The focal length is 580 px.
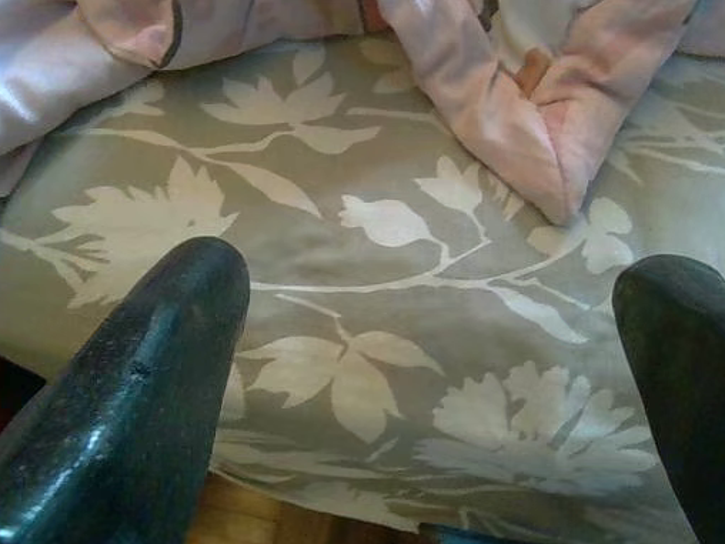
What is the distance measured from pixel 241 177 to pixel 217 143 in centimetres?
2.1

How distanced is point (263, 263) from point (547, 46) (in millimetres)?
166

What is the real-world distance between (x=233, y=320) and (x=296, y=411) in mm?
185

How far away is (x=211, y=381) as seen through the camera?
3.43 inches

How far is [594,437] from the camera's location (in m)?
0.261

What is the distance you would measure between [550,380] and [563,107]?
0.125 m

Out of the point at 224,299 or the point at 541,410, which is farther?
the point at 541,410

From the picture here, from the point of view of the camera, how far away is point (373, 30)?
304mm

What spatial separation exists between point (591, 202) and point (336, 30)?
0.518 ft

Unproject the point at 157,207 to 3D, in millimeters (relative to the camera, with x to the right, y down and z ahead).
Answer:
(-92, -29, 263)

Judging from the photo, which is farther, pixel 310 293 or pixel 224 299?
pixel 310 293

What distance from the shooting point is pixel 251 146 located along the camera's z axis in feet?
0.900

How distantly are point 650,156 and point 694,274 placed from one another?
0.739 ft

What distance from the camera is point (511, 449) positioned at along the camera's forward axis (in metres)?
0.267

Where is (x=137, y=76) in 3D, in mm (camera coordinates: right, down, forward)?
(-105, -91, 270)

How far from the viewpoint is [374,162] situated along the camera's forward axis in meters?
0.274

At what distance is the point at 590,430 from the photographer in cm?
26.0

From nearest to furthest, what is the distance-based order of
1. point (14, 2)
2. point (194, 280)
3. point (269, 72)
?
point (194, 280) < point (14, 2) < point (269, 72)

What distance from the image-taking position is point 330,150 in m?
0.276

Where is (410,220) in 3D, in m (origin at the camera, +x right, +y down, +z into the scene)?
(0.022, -0.024, 0.265)

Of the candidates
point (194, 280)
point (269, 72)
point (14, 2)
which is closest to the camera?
point (194, 280)

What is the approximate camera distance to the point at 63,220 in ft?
0.855

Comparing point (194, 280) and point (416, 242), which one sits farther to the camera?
point (416, 242)
